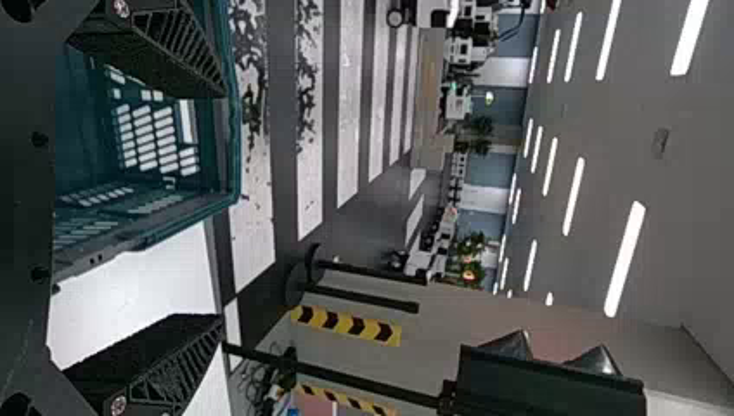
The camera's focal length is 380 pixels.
- Which of pixel [385, 377] or pixel [501, 392] is the shorter distance from the camera?
(A) pixel [385, 377] (B) pixel [501, 392]
- (B) pixel [501, 392]
- Which of pixel [639, 82] or pixel [528, 214] is the shorter distance from the camera?
(A) pixel [528, 214] (B) pixel [639, 82]
- (B) pixel [639, 82]
- Which of pixel [385, 326] or pixel [248, 318] is the shorter distance from the camera?
(A) pixel [248, 318] (B) pixel [385, 326]
- (A) pixel [248, 318]
- Pixel [639, 82] from pixel [385, 326], distance?
(A) 79 cm (B) 174 cm (C) 382 cm
- (C) 382 cm
- How far away from the viewer does pixel [428, 351] sit?
(A) 242 cm (B) 501 cm
- (A) 242 cm
